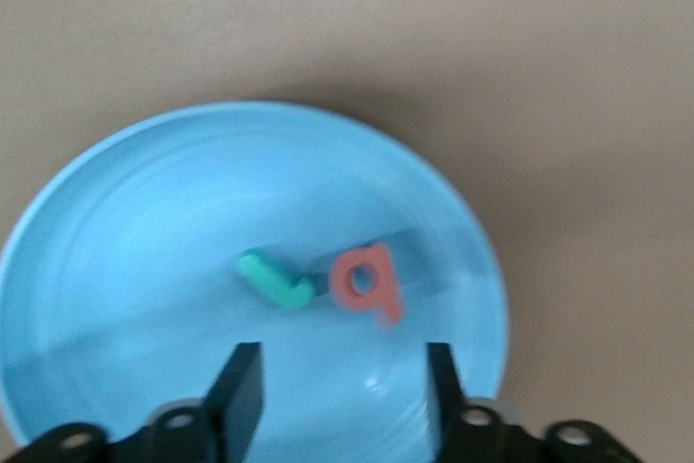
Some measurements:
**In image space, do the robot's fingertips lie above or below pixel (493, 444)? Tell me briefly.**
The robot's fingertips appear above pixel (493, 444) in the camera image.

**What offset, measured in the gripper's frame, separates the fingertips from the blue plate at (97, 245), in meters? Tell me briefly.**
Approximately 0.10 metres left, 0.03 metres up and 0.05 metres forward.

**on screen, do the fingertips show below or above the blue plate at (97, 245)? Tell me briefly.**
The fingertips appear below the blue plate at (97, 245) in the image.

